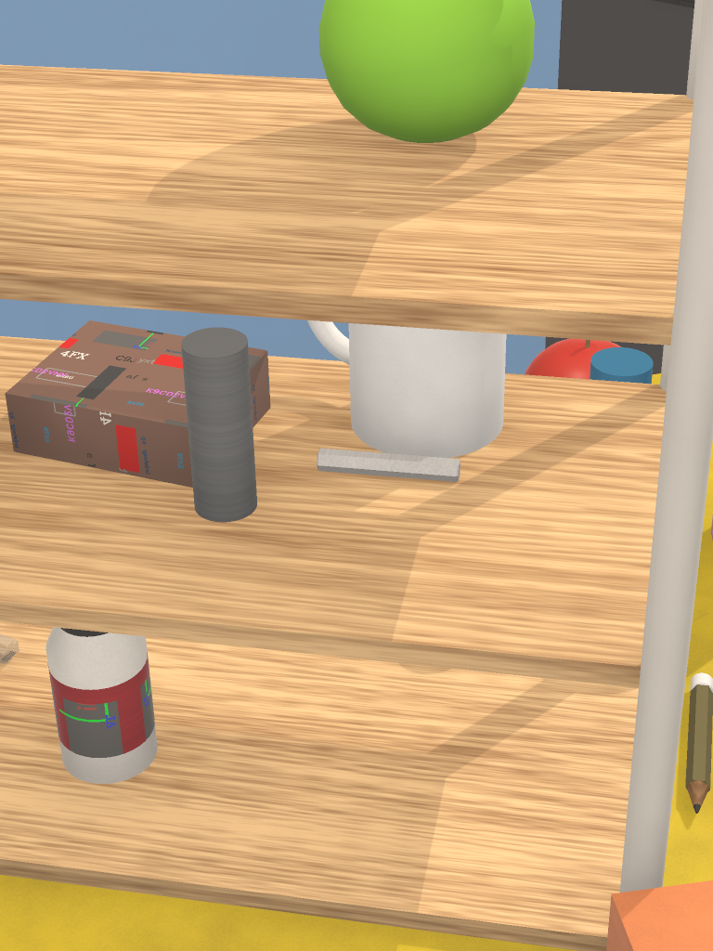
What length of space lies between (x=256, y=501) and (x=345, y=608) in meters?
0.078

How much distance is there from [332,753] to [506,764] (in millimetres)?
77

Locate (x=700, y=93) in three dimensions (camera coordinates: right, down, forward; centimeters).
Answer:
(9.5, -10.6, 45.5)

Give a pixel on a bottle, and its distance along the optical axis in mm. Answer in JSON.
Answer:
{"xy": [102, 703], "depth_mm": 694}

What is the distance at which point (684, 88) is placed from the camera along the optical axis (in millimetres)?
3523

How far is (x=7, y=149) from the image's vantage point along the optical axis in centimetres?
62.8

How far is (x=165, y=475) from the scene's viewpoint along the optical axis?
673 millimetres

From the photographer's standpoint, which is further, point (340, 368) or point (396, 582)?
point (340, 368)

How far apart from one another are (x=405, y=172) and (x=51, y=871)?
1.047 ft

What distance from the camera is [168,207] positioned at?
1.894ft

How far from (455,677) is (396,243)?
0.288 meters

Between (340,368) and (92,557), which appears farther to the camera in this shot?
(340,368)

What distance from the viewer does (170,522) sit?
0.650m

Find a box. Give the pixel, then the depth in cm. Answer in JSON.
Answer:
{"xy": [115, 403], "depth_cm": 67.2}

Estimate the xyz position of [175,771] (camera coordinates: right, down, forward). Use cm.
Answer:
(-8.0, 13.0, 72.4)

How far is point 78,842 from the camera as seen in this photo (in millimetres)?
688

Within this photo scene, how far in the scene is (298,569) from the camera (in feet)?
2.037

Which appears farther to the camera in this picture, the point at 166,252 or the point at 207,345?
the point at 207,345

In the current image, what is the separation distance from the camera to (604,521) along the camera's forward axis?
64.5cm
